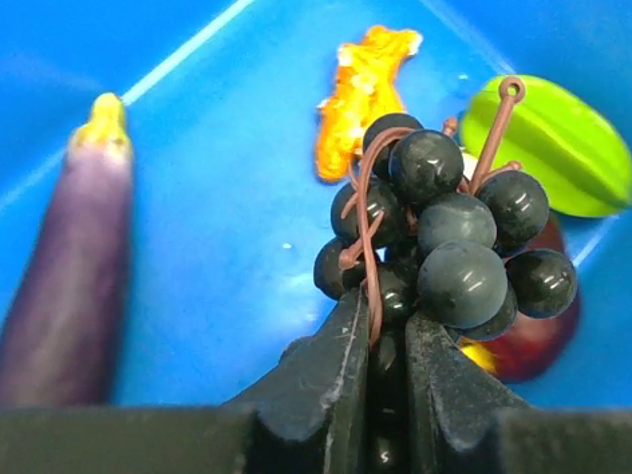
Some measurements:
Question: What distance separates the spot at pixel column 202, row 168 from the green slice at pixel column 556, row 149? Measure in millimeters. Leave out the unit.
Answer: 180

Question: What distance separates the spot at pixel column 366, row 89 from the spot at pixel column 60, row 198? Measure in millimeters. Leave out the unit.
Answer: 154

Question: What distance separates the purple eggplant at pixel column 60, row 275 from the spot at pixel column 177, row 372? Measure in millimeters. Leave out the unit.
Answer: 72

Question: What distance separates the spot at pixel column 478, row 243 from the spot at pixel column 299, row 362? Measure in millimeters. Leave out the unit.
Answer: 48

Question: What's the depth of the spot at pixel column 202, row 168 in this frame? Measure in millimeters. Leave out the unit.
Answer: 314

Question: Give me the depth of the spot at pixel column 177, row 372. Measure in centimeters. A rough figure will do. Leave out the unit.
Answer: 30

